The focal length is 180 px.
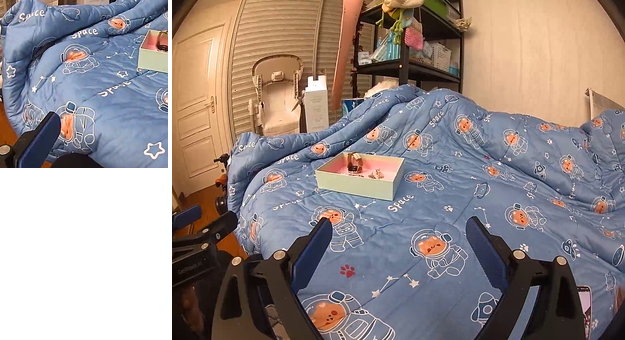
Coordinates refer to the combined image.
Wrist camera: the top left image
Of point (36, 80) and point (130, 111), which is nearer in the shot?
point (130, 111)

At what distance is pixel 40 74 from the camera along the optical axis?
1.271 ft

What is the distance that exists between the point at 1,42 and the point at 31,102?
8.65 inches

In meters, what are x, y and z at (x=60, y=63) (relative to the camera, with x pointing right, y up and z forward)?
(-0.054, 0.045, 0.400)

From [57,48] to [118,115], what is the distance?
0.224 metres

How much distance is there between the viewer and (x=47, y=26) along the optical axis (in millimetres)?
418

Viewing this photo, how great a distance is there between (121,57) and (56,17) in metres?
0.191

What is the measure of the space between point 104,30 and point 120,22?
0.237 feet

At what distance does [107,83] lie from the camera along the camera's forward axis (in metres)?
0.337

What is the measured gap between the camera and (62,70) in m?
0.379

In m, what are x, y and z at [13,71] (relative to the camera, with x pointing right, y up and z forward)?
(-0.167, 0.024, 0.400)

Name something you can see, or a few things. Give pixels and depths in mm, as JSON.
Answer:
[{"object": "gold-strapped watch", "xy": [164, 41], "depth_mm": 465}]

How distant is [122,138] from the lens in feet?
0.779

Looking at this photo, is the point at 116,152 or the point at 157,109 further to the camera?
the point at 157,109

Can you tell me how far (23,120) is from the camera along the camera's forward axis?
0.404m

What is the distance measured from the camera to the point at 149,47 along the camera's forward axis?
1.578ft

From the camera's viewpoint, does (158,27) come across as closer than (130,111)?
No

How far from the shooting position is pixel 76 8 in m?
0.462
